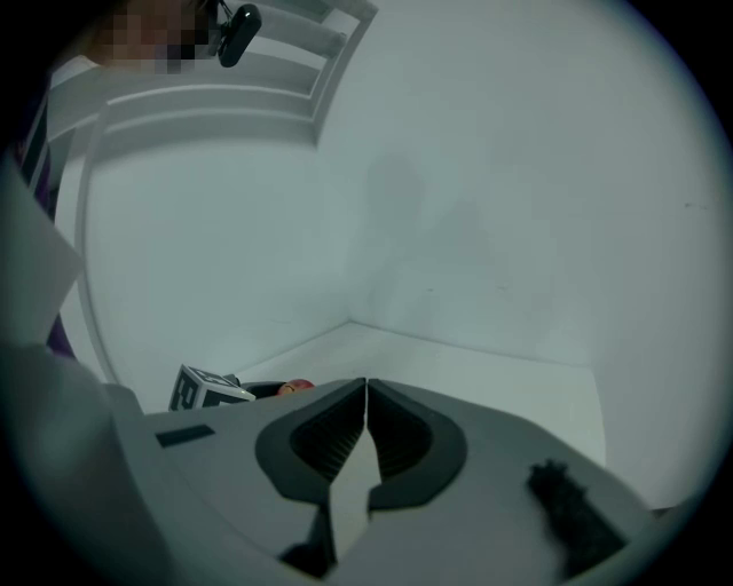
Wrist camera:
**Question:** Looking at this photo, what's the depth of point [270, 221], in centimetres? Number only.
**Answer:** 53.4

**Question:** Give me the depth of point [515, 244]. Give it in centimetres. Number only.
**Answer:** 27.8

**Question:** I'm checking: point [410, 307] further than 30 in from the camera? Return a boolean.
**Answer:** false

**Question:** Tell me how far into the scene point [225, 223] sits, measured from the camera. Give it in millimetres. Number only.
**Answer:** 435

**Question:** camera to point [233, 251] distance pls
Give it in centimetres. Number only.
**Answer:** 46.0

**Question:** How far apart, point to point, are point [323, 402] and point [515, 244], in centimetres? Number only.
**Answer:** 40.7

